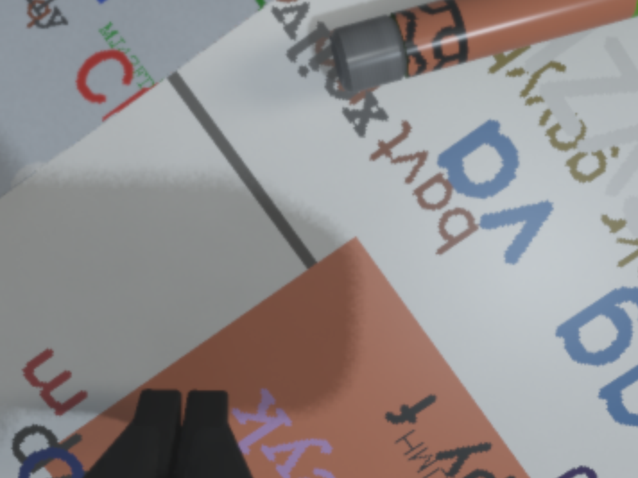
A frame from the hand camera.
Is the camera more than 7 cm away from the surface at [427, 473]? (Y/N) Y
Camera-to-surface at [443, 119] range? Maybe 14.7 cm.
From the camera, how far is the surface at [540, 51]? Approximately 14.6 cm.
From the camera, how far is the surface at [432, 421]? It's 16.0 cm away.
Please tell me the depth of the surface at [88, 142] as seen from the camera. I'd estimate 14.2 cm.
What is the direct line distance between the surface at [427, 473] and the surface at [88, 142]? About 8.8 cm, straight-line.
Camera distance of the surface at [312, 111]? Looks like 14.5 cm.
